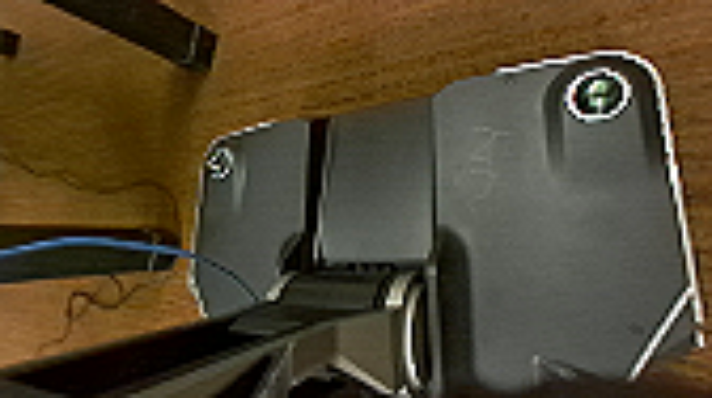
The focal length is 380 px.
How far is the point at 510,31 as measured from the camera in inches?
25.04

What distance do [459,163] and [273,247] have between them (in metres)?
0.29

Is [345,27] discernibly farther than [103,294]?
No

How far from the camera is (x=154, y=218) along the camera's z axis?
107.9 cm

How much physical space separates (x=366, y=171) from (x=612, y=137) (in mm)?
299

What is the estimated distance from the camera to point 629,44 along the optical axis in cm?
57.8

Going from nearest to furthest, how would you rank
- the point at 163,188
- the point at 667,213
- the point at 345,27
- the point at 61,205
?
the point at 667,213 < the point at 345,27 < the point at 163,188 < the point at 61,205

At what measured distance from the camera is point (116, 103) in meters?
1.14

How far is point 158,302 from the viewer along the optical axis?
1029 mm

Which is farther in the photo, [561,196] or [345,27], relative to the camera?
[345,27]

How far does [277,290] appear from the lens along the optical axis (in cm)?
44.2

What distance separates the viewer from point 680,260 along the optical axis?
346 millimetres

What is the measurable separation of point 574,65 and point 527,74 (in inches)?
1.82

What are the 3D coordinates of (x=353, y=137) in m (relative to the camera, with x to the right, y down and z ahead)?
(-0.002, -0.095, 0.590)

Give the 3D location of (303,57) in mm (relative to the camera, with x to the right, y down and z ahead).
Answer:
(-120, -325, 875)

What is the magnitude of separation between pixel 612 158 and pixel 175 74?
1.07 metres

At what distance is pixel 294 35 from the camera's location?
88.9 centimetres

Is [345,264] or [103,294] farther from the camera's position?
[103,294]

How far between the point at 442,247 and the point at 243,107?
2.249 ft

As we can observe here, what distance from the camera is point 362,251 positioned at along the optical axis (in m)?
0.53

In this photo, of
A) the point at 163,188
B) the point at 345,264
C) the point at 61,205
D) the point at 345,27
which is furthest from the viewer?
the point at 61,205

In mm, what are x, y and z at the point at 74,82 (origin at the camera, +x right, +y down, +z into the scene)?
(-920, -383, 1250)

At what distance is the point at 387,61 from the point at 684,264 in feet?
1.93
